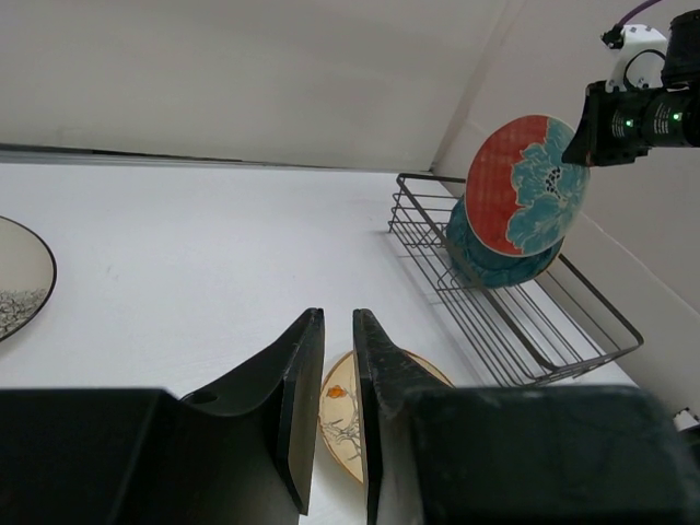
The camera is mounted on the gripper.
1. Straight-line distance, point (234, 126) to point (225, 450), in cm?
77.8 cm
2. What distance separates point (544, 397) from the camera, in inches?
1.3 in
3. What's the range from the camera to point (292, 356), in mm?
98 mm
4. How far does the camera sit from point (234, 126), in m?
0.752 m
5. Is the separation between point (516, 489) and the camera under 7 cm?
Yes
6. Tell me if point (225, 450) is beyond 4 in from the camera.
No
